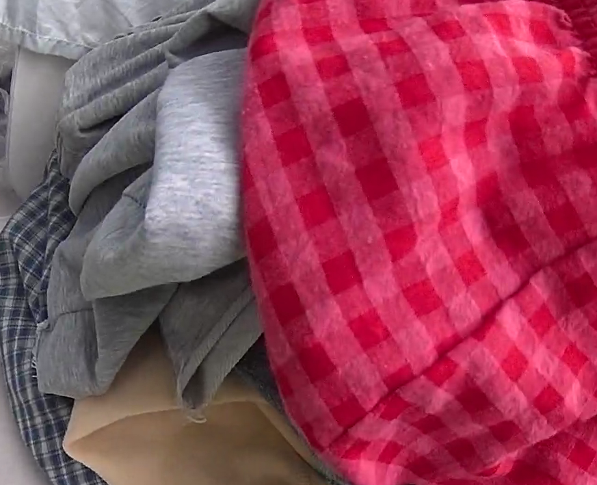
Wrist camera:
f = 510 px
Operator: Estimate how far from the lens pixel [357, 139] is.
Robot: 0.115 m
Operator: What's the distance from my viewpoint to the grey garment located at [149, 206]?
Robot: 0.116 m
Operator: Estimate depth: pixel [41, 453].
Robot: 0.209 m
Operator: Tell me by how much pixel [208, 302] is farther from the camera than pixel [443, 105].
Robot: 0.064 m
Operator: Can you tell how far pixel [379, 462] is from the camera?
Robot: 0.117 m
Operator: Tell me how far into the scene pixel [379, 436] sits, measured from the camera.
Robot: 0.116 m
